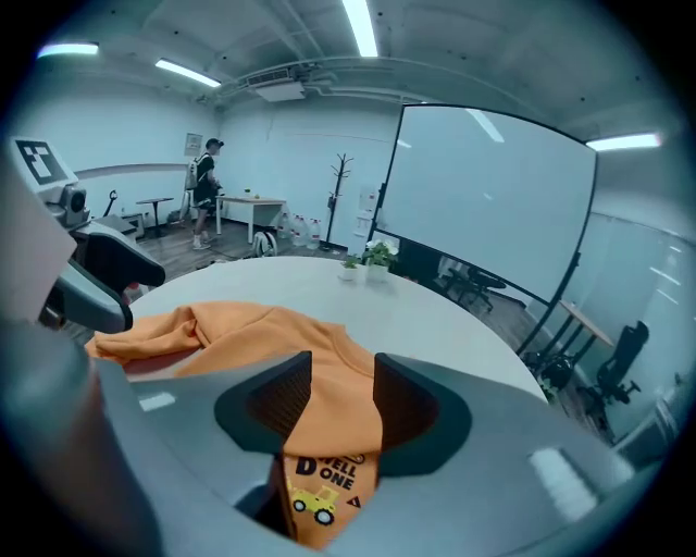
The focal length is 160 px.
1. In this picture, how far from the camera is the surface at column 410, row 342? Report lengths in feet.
1.1 feet.
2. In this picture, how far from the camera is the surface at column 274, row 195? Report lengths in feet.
10.1 feet.
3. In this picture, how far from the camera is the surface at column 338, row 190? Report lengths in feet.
9.0 feet.
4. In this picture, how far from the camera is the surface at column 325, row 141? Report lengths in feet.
8.2 feet.
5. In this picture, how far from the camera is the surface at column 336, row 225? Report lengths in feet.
9.7 feet.
